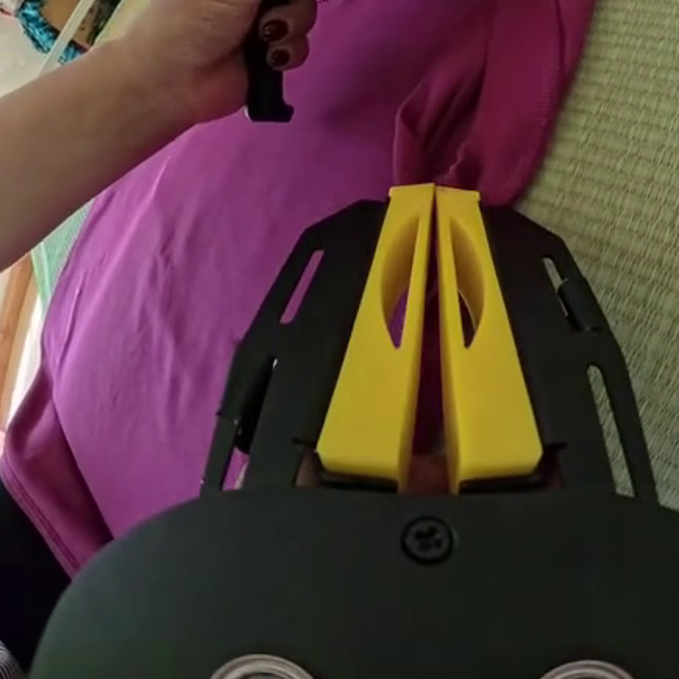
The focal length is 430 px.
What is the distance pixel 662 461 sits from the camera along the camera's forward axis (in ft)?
0.38

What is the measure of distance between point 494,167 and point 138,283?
0.939ft

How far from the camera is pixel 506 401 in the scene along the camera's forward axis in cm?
7.0

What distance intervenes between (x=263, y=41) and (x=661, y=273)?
0.20 m

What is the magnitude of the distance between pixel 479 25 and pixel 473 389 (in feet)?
0.61

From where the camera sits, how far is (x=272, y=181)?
259 mm

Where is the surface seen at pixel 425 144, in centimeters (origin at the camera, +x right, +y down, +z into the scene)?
(3.7, -8.5, 17.5)

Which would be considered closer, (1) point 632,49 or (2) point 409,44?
(1) point 632,49

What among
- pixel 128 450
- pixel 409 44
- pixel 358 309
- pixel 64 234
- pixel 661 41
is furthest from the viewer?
pixel 64 234

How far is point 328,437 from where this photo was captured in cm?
7.1

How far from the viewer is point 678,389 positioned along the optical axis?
0.12m

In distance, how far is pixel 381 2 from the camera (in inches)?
8.77

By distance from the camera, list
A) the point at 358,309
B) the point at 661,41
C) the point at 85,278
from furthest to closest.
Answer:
1. the point at 85,278
2. the point at 661,41
3. the point at 358,309

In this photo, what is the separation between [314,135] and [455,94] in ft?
0.34

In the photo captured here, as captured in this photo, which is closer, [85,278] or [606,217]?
[606,217]

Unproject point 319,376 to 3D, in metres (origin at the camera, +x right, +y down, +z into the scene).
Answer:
(-0.004, 0.007, 0.078)

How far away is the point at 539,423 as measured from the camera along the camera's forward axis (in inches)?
2.61

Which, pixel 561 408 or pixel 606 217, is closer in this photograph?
pixel 561 408

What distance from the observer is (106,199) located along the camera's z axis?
0.46m

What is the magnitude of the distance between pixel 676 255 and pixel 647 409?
54mm

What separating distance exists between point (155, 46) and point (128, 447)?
26.8 centimetres

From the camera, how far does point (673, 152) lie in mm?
116

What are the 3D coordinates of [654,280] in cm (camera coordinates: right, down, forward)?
(10.5, -1.4, 12.2)
